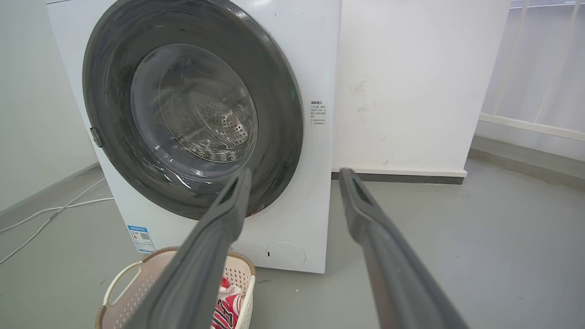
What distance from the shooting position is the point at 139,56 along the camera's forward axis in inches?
17.55

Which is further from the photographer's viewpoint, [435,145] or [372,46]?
[435,145]

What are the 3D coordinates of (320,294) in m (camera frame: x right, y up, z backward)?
(0.084, -0.367, -0.621)

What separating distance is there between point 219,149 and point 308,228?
30.2cm

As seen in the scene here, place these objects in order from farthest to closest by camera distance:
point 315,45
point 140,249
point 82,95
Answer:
point 140,249, point 82,95, point 315,45

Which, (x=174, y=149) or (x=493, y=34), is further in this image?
(x=493, y=34)

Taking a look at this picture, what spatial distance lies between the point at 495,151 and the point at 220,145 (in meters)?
1.522

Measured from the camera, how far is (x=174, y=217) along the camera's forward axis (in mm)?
628

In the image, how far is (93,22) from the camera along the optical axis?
0.430 meters

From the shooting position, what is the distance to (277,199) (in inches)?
21.55

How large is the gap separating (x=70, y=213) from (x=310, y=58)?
4.133 feet

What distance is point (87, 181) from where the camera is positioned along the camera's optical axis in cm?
123.7

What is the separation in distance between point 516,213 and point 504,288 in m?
0.444

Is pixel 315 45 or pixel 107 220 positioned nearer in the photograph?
pixel 315 45

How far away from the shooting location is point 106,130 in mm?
502

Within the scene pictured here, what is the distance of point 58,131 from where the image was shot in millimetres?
1083

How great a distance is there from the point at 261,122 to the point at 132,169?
34.8 centimetres

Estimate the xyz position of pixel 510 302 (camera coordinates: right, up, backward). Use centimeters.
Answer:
(58.4, -37.4, -56.2)

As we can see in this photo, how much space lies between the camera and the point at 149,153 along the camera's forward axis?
54.4cm

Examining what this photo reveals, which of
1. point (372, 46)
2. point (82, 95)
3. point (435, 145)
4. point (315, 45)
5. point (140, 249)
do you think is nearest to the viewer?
point (315, 45)

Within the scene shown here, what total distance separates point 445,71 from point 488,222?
2.007 ft

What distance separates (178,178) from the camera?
55.0cm

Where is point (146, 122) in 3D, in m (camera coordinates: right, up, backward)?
(-0.348, 0.096, -0.543)
